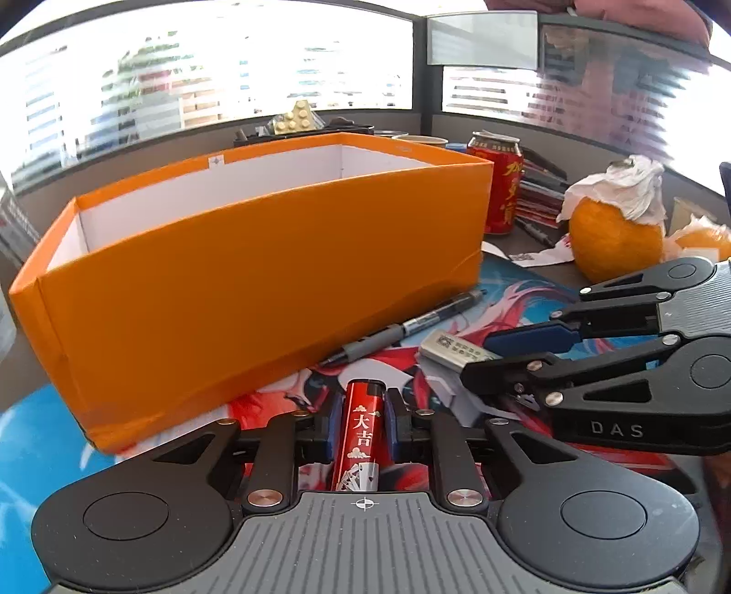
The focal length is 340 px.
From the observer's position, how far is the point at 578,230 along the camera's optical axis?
269mm

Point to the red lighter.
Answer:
(362, 439)

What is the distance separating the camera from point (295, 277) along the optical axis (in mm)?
157

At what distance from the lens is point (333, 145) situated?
1.104 ft

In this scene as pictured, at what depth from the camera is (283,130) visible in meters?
0.447

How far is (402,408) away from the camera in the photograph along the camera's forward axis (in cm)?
12.3

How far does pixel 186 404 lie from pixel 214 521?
0.119m

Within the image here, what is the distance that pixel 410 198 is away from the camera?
178 mm

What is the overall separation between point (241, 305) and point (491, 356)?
139mm

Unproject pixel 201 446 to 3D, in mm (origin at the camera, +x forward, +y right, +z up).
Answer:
(82, -46, -36)

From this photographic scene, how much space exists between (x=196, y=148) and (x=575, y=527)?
51.3cm

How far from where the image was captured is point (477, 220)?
227mm

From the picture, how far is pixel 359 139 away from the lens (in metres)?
0.321

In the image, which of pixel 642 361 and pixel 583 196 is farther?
pixel 583 196

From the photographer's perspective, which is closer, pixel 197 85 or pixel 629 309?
pixel 629 309

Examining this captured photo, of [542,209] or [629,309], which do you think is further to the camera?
[542,209]

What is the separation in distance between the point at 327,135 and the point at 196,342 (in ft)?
0.919

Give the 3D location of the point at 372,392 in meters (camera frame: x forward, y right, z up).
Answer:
(0.142, 0.002, -0.032)
